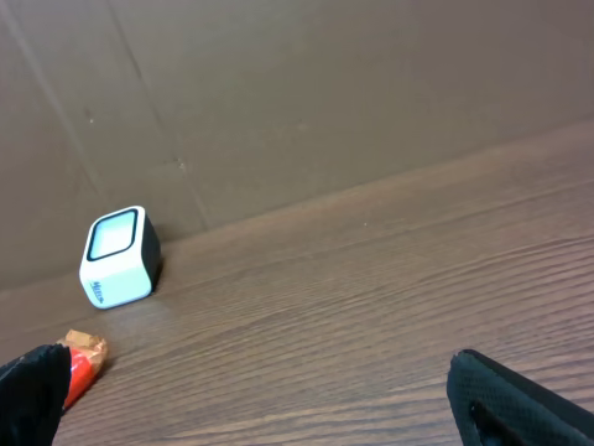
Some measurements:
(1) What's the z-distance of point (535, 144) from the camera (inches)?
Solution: 23.0 in
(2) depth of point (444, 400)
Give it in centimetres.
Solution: 28.4 cm
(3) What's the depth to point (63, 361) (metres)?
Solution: 0.090 m
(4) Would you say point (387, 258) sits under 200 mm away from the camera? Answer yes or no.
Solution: no
